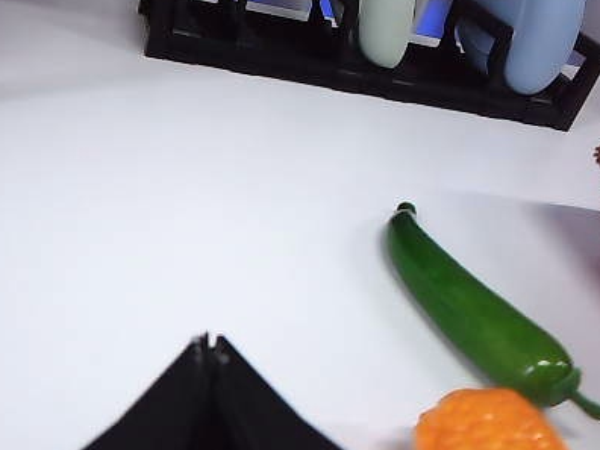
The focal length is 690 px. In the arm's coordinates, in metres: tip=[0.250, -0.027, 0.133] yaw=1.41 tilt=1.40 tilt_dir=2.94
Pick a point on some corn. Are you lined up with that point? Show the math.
Corn: pixel (494, 438)
Going straight down, the gripper lands: below the image
Gap right in the image ≈ 0.106 m
Gap up in the image ≈ 0.051 m
Image right, in the arm's axes = (cos(yaw), sin(yaw)) = (cos(1.41), sin(1.41)) = (0.160, 0.987)
Image up, in the arm's axes = (-sin(yaw), cos(yaw)) = (-0.987, 0.160)
Move = gap right * image right + gap up * image up = 0.106 * (0.160, 0.987) + 0.051 * (-0.987, 0.160) = (-0.033, 0.113) m
New position = tip + move = (0.250, -0.027) + (-0.033, 0.113) = (0.217, 0.086) m
Length of the move = sqrt((-0.033)^2 + 0.113^2) = 0.118 m
Lined up (within 0.02 m)? 0.118 >= 0.02, so no
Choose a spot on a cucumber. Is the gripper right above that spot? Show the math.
Cucumber: pixel (471, 312)
Going straight down, the gripper lands: below the image
Gap right in the image ≈ 0.145 m
Gap up in the image ≈ 0.152 m
Image right, in the arm's axes = (cos(yaw), sin(yaw)) = (cos(1.41), sin(1.41)) = (0.160, 0.987)
Image up, in the arm's axes = (-sin(yaw), cos(yaw)) = (-0.987, 0.160)
Move = gap right * image right + gap up * image up = 0.145 * (0.160, 0.987) + 0.152 * (-0.987, 0.160) = (-0.127, 0.167) m
New position = tip + move = (0.250, -0.027) + (-0.127, 0.167) = (0.123, 0.140) m
Length of the move = sqrt((-0.127)^2 + 0.167^2) = 0.210 m
Lined up (within 0.02 m)? 0.210 >= 0.02, so no
